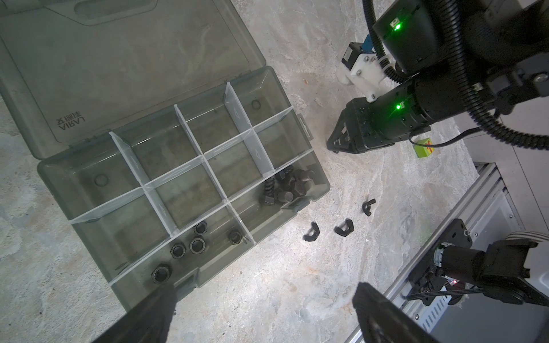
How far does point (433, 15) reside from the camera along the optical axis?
170mm

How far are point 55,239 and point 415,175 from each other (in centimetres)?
61.7

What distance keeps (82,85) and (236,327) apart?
37.1 centimetres

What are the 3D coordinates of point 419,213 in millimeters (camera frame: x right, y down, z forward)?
(334, 69, 420)

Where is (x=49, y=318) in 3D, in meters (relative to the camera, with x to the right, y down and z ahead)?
(-0.250, 0.149, 0.219)

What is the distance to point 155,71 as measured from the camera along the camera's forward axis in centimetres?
27.3

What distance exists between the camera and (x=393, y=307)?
0.240 ft

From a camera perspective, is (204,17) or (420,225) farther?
(420,225)

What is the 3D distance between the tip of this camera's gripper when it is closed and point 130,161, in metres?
0.205

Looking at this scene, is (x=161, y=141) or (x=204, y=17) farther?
(x=204, y=17)

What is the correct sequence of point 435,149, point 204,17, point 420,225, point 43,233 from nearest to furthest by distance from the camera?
point 43,233 → point 204,17 → point 420,225 → point 435,149

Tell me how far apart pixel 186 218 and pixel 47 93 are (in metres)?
0.218

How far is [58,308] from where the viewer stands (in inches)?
8.74

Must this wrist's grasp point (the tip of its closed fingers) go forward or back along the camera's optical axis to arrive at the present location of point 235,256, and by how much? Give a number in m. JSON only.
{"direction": "forward", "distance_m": 0.157}

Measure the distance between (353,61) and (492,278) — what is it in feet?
1.379

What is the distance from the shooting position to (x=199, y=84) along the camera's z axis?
0.290 meters

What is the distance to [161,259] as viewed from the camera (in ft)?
0.843

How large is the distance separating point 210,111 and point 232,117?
33mm

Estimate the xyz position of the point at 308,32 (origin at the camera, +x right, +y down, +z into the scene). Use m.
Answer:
(0.078, -0.263, 0.364)

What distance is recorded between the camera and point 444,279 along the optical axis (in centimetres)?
40.8

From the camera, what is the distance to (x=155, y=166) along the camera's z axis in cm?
26.2

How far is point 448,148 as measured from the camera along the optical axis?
467 millimetres

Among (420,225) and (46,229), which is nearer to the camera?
(46,229)

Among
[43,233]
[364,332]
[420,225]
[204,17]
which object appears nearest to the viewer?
[364,332]

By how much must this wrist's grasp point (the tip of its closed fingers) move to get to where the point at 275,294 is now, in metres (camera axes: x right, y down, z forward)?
(0.013, 0.121, 0.209)

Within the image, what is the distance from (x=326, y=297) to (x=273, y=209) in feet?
0.575

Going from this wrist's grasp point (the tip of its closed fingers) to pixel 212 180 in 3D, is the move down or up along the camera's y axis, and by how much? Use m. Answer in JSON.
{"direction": "up", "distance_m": 0.050}
